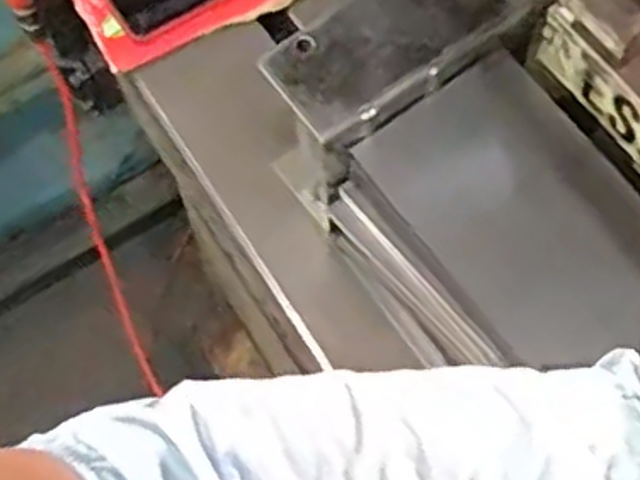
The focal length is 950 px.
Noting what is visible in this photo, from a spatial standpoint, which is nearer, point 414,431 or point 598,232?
point 414,431

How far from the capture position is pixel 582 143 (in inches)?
23.67

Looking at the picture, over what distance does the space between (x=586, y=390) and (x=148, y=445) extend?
6.21 inches

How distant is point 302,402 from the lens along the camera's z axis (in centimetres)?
34.5

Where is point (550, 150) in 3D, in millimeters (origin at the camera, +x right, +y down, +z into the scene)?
(145, -56, 599)

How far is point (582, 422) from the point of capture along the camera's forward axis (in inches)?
13.24

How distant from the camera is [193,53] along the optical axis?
0.740m

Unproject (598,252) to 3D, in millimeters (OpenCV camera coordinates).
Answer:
(174, 8, 597)

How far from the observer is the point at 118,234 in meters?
1.723

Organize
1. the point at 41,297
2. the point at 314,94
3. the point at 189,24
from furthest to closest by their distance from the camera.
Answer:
the point at 41,297 > the point at 189,24 > the point at 314,94

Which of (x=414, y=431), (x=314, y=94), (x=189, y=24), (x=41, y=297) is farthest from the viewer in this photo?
(x=41, y=297)

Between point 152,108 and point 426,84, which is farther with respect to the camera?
point 152,108

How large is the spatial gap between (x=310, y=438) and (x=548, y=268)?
300mm

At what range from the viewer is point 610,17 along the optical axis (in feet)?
1.747

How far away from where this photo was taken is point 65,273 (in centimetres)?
172.7

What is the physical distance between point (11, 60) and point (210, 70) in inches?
23.31

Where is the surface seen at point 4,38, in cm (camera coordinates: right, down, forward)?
(-40.3, -25.7, 121.0)

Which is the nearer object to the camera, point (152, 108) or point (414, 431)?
point (414, 431)

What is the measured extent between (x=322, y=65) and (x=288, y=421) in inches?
10.92

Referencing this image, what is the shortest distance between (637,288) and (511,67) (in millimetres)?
158

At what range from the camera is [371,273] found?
0.639 metres

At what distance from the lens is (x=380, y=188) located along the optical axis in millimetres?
569

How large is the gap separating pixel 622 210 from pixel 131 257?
1275 millimetres
